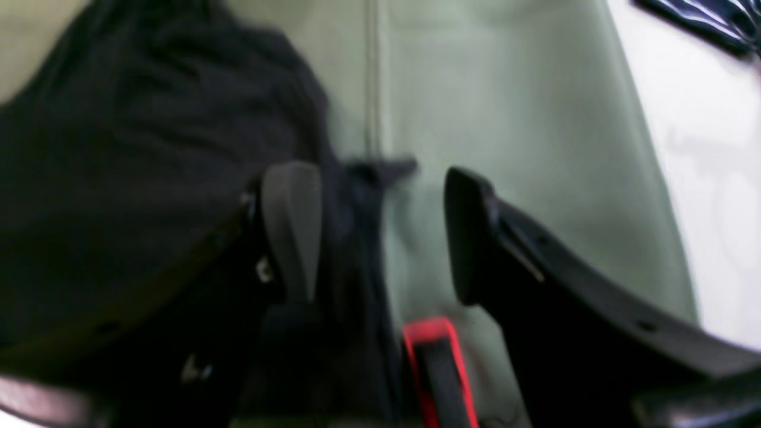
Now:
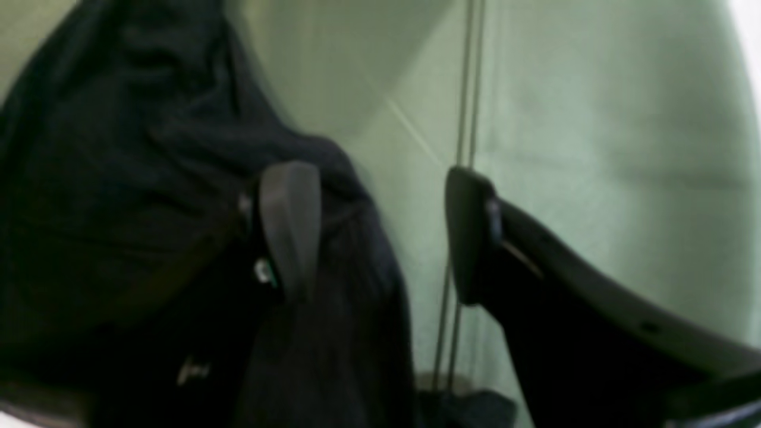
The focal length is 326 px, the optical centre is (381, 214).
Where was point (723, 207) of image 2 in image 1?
[589, 29]
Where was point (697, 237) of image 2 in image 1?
[573, 54]
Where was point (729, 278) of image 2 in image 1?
[607, 77]
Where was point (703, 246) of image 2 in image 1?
[579, 59]
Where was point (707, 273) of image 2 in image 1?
[588, 76]
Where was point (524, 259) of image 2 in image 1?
on the gripper
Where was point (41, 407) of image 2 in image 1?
on the gripper
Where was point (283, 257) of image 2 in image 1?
on the gripper
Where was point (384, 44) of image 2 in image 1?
out of view
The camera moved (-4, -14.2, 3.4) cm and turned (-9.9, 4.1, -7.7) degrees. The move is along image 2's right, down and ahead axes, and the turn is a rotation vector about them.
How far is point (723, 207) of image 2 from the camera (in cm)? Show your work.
Same point in image 1: (589, 29)
Lens distortion: small
With the camera's turn undone = (589, 29) rotated by (9.9, -4.1, 7.7) degrees = (606, -11)
Disparity in y = -11 - 207 = -218 px
Pixels from centre = -11 - 214 = -225 px
Depth = (focal length × move down - pixels from centre × move ahead) / disparity = (326 × (-14.2) - (-225) × 3.4) / (-218) = (-4629.2 - (-765)) / (-218) = -3864.2 / (-218) = 17.7 cm
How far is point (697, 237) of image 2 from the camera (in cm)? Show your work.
Same point in image 1: (573, 54)
Lens distortion: small
With the camera's turn undone = (573, 54) rotated by (9.9, -4.1, 7.7) degrees = (584, 15)
Disparity in y = 15 - 237 = -222 px
Pixels from centre = 15 - 214 = -199 px
Depth = (focal length × move down - pixels from centre × move ahead) / disparity = (326 × (-14.2) - (-199) × 3.4) / (-222) = (-4629.2 - (-676.6)) / (-222) = -3952.6 / (-222) = 17.8 cm
